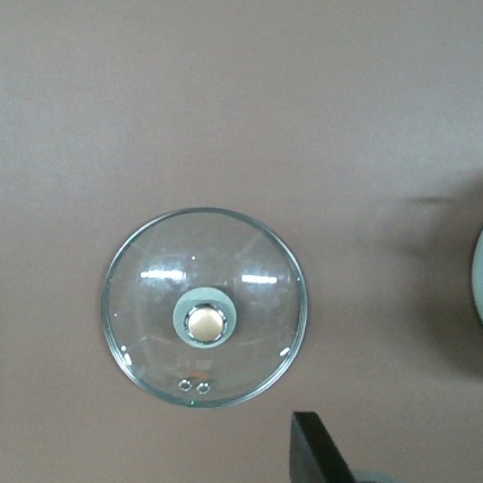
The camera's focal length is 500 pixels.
| the lid at (204, 289) distance from lens (cm) | 56.7 |
| width of the lid at (204, 289) (cm) | 24.2 |
